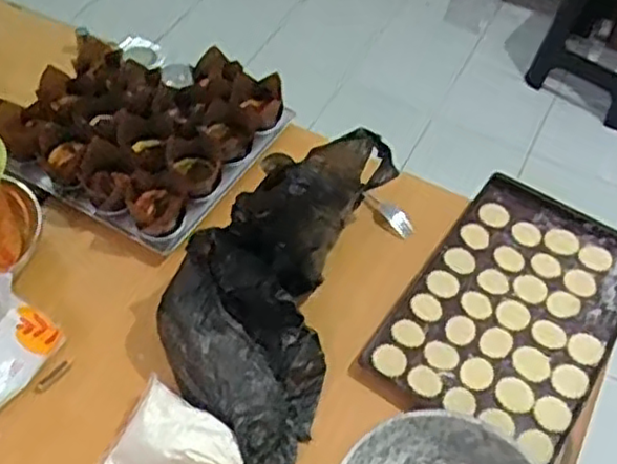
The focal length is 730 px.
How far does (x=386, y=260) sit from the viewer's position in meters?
0.949

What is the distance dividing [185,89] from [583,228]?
1.938ft

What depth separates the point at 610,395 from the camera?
5.536 ft

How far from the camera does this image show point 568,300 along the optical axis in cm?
93.5

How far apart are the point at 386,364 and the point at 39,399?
38.9 centimetres

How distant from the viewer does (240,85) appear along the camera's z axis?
1.041m

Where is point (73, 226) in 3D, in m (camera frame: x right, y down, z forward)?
(-0.298, -0.007, 0.937)

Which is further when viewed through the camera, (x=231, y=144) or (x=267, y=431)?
(x=231, y=144)

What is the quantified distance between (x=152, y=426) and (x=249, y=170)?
0.381 meters

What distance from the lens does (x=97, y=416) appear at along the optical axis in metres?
0.810

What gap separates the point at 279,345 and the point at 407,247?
0.254 m

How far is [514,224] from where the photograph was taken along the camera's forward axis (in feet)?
3.273

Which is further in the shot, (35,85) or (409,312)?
(35,85)

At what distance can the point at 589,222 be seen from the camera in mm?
994

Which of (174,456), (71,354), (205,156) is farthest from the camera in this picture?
(205,156)

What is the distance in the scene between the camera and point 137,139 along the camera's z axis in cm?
98.0

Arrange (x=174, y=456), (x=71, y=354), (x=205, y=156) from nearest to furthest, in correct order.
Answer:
(x=174, y=456) → (x=71, y=354) → (x=205, y=156)

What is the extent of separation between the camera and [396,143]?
2.693m

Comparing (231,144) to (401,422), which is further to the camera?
(231,144)

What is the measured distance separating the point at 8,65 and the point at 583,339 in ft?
2.859

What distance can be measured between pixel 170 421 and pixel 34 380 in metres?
0.167

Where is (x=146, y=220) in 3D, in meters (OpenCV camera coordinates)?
(-0.200, -0.014, 0.909)

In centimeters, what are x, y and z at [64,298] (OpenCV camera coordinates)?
(-30.4, 8.3, 92.2)
